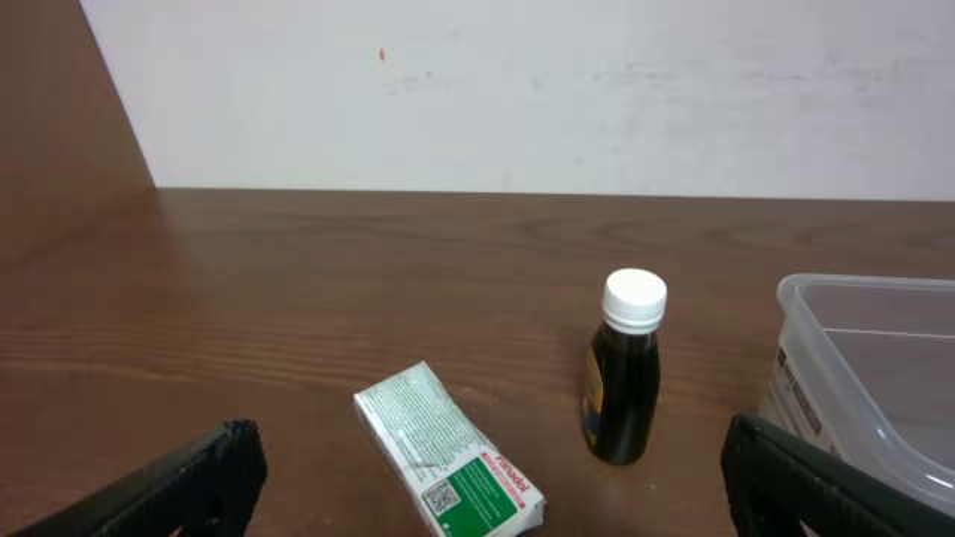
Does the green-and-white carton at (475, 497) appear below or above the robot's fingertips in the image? The green-and-white carton at (475, 497) appears below the robot's fingertips in the image.
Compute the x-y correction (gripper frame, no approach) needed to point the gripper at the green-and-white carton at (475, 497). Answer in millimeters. It's 2 millimeters left and 126 millimeters down in the gripper's frame.
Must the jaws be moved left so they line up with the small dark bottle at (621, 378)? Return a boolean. False
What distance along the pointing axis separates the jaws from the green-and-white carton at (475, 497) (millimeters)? Estimated 88 millimeters.
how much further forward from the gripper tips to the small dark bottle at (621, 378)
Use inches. The small dark bottle at (621, 378): 4.9 inches.
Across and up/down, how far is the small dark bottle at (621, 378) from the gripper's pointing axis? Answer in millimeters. To center the small dark bottle at (621, 378) on the tool axis, the gripper moves 71 millimeters right and 85 millimeters down.
